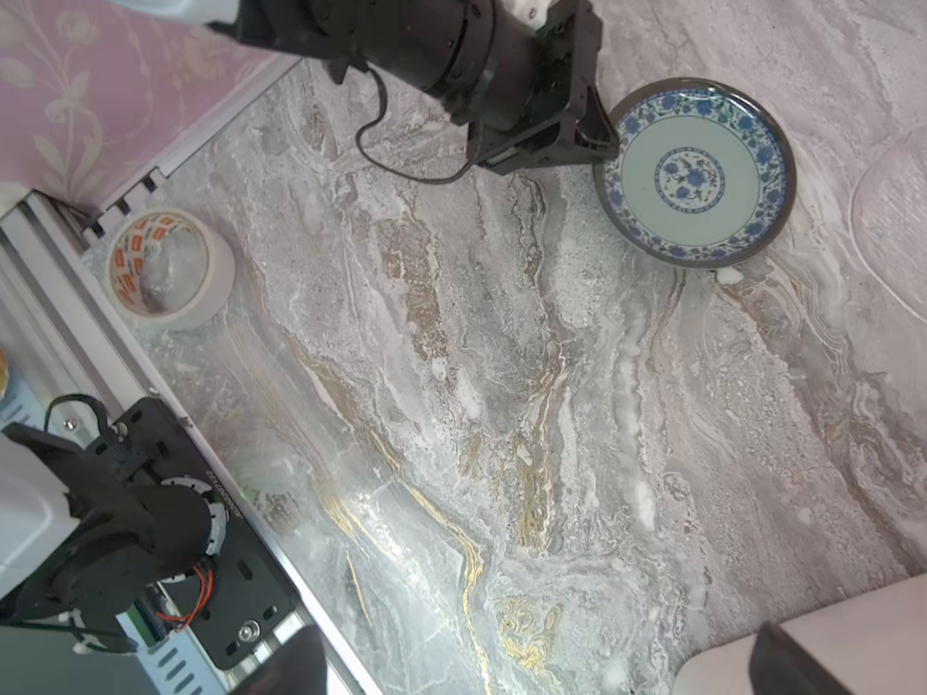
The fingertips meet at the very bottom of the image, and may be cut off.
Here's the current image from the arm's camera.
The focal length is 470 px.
(1) What's the fingertip-to-target distance if the target is the teal patterned plate at 695,192 in centimetres? Digits only.
Solution: 35.1
